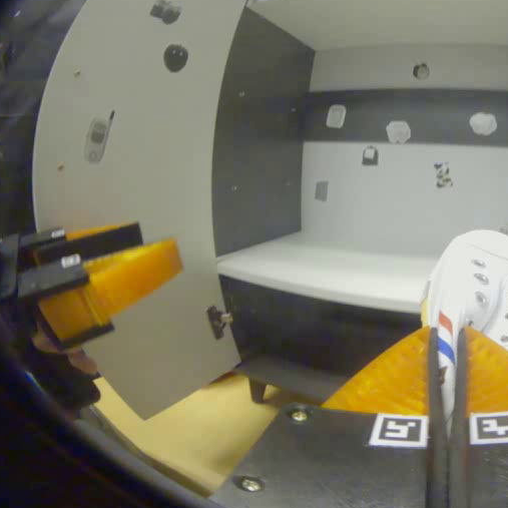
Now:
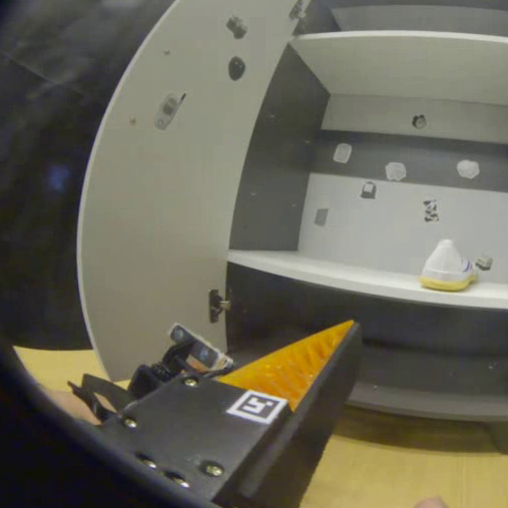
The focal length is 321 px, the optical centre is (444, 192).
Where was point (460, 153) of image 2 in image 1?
[472, 106]
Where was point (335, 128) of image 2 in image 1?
[325, 89]
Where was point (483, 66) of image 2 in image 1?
[493, 4]
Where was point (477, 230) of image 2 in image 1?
[498, 195]
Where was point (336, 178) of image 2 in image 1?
[332, 146]
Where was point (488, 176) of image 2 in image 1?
[507, 131]
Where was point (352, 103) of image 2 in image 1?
[341, 58]
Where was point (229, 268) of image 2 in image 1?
[223, 280]
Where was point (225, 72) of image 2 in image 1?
[162, 66]
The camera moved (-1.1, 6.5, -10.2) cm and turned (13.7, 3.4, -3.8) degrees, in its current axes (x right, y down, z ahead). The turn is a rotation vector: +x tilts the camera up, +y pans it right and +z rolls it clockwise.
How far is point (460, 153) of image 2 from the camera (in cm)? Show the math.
Same point in image 1: (472, 106)
Lens distortion: too large to triangulate
Estimated depth: about 73.4 cm
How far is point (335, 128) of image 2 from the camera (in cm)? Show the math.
Same point in image 1: (325, 89)
Lens distortion: too large to triangulate
Estimated depth: about 73.7 cm
